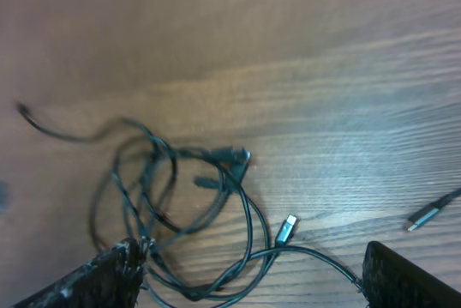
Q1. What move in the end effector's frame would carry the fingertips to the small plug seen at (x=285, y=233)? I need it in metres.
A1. 0.025 to the right, 0.100 down, 0.127 forward

